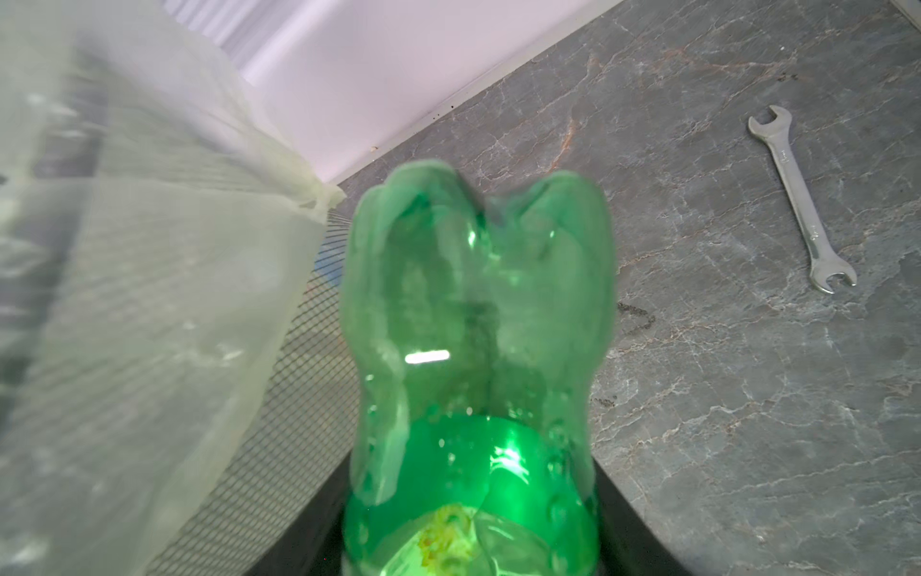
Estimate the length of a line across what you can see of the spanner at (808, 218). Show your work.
True span ≈ 11.6 cm
Endpoints: (769, 121), (833, 277)
Span in pixels = √((833 - 769)² + (277 - 121)²) = 169 px
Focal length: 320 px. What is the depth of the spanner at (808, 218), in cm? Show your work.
Distance from the camera = focal length · true span / span in pixels = 320 · 11.6 / 169 = 22.0 cm
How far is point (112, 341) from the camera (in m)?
0.072
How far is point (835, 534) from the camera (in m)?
0.187
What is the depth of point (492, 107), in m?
0.388
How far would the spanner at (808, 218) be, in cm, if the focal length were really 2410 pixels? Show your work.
Distance from the camera = focal length · true span / span in pixels = 2410 · 11.6 / 169 = 165.4 cm
